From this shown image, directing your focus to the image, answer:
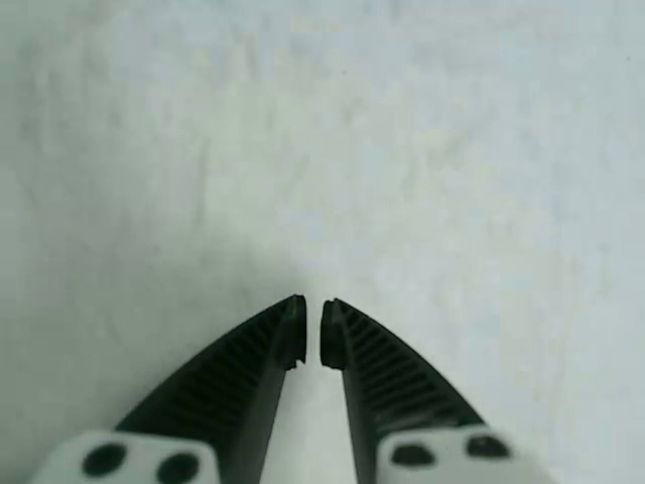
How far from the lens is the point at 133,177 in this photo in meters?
0.136

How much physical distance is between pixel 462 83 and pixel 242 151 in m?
0.078

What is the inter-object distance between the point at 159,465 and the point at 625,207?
0.162 metres

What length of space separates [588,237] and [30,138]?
17.9 centimetres

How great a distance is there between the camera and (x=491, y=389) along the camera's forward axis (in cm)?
14.2

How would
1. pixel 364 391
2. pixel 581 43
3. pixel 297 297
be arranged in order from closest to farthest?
pixel 364 391, pixel 297 297, pixel 581 43

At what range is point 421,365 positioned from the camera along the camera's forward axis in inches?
3.98

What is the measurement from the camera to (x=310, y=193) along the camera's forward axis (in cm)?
14.3

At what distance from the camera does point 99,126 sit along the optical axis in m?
0.137

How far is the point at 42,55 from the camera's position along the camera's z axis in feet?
0.453

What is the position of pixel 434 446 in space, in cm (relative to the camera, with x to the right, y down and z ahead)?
(1.7, 3.5, 7.8)

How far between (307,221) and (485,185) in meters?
0.061

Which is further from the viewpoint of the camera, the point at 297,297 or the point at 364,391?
the point at 297,297

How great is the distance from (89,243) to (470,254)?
11.6 centimetres

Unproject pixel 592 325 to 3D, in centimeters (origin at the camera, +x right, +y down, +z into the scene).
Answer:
(8.6, 2.7, 15.1)

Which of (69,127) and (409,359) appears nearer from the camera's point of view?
(409,359)

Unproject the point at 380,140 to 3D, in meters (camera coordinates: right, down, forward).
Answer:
(0.016, -0.033, 0.149)

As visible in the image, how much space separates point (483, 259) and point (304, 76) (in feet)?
0.274

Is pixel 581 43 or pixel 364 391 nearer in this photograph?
pixel 364 391

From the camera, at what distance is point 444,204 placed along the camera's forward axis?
14.9 centimetres

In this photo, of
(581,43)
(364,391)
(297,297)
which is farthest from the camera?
(581,43)

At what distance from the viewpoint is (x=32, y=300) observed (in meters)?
0.127

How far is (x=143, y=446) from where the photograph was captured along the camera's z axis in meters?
0.076
